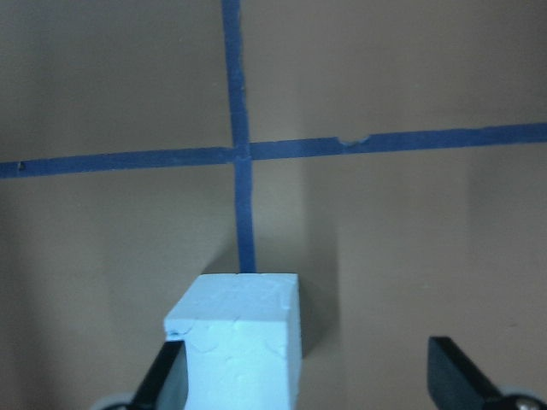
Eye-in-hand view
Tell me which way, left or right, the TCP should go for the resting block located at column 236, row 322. left
